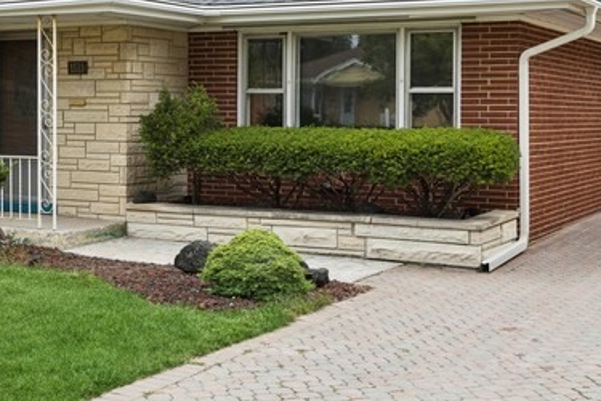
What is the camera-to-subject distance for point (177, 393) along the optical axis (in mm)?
6148

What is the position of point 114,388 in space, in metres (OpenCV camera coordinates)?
(-1.10, 1.11, 6.19)

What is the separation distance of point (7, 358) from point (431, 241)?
5.56 meters

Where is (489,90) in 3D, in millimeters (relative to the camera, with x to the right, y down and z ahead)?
(2063, -1222, 11806)

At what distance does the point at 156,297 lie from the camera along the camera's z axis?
867 centimetres

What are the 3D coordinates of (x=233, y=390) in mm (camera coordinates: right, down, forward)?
(-404, 1111, 6266)

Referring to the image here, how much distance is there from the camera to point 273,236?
9.25m

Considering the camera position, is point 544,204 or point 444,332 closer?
point 444,332

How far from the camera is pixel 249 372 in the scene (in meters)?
6.68

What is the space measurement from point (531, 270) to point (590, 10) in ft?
9.35

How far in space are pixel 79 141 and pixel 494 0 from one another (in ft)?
16.8

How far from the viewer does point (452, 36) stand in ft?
39.3

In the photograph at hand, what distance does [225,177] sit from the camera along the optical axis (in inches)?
512

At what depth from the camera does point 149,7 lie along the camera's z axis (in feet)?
36.6

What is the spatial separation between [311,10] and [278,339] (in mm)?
4988

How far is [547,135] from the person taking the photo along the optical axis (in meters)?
13.3

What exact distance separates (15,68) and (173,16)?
247 cm

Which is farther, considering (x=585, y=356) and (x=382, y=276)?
(x=382, y=276)

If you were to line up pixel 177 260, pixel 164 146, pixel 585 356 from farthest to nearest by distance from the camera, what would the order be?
pixel 164 146 > pixel 177 260 > pixel 585 356

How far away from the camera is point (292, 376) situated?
6645 mm

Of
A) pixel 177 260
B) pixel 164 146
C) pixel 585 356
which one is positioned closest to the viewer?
pixel 585 356

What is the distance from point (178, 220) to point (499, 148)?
3.62 metres
